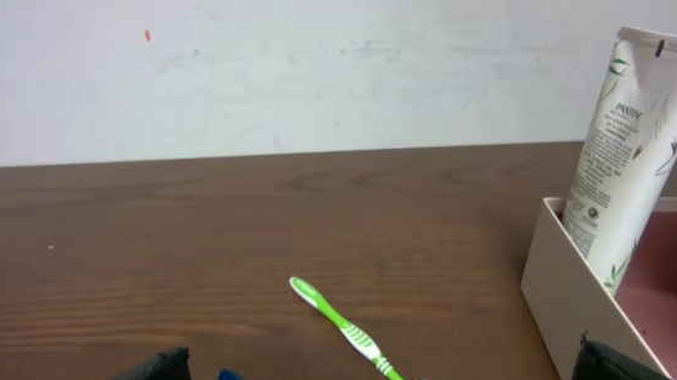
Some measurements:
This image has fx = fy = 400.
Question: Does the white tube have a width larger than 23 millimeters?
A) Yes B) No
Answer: A)

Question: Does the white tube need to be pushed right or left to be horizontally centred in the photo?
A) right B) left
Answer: B)

